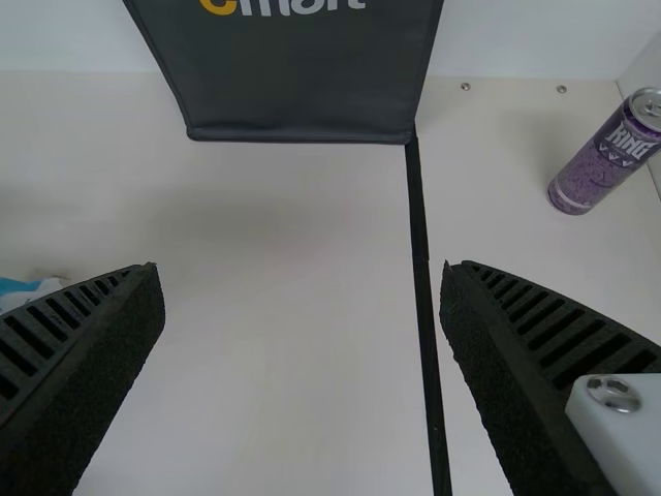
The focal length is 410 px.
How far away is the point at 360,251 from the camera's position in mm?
477

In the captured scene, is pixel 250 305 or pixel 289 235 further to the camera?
pixel 289 235

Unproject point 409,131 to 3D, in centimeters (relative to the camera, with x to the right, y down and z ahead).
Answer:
(10.2, -15.1, 53.1)

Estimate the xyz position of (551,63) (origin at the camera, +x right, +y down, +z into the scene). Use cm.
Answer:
(31.5, -26.4, 57.6)

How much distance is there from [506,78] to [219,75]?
0.42 metres

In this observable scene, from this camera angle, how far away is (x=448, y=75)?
0.60 metres

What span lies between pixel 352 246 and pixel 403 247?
0.196 ft

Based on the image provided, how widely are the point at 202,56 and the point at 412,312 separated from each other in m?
0.35

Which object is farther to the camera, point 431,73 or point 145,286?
point 431,73

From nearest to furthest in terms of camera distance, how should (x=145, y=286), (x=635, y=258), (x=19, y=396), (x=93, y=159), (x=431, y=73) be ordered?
(x=19, y=396)
(x=145, y=286)
(x=635, y=258)
(x=93, y=159)
(x=431, y=73)

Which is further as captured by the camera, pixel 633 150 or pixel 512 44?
pixel 512 44

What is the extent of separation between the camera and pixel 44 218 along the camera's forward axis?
48.9 centimetres

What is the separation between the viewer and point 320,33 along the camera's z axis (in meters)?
0.40

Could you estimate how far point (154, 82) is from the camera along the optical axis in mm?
583

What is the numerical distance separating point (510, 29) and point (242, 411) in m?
0.57

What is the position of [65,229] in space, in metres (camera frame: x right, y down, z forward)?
(-0.319, -0.021, 0.483)

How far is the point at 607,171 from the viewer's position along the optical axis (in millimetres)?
420

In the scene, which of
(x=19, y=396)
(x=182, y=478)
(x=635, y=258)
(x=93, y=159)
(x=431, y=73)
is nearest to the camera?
(x=19, y=396)

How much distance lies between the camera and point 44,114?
21.90 inches

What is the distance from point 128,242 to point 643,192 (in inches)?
25.55

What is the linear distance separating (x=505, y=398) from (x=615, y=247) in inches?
20.24

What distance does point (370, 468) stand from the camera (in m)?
0.38

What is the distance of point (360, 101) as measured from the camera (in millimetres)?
482
